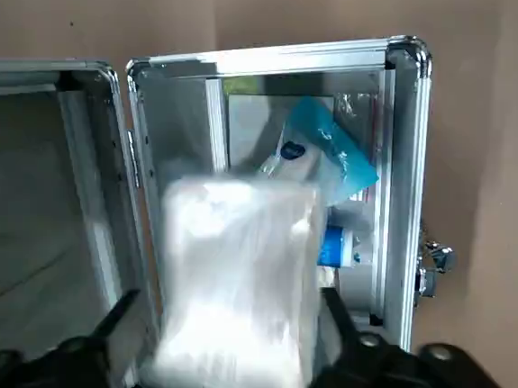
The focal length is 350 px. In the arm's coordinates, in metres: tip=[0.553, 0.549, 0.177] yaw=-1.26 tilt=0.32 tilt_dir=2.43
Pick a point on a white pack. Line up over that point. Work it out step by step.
White pack: at (240, 271)
Spot straight below the gripper: (244, 278)
Error right in the picture ≈ -0.002 m
Error up in the picture ≈ 0.003 m
Picture right, in the arm's axes = (cos(yaw), sin(yaw)) = (cos(-1.26), sin(-1.26)) = (0.306, -0.952)
Picture up, in the arm's axes = (-sin(yaw), cos(yaw)) = (0.952, 0.306)
Move = error right × picture right + error up × picture up = -0.002 × (0.306, -0.952) + 0.003 × (0.952, 0.306) = (0.002, 0.003) m
Target = tip + move = (0.553, 0.549) + (0.002, 0.003) = (0.555, 0.552) m
Length of the move = √(0.002² + 0.003²) = 0.004 m
Lined up already (within 0.02 m)? 0.004 < 0.02, so yes
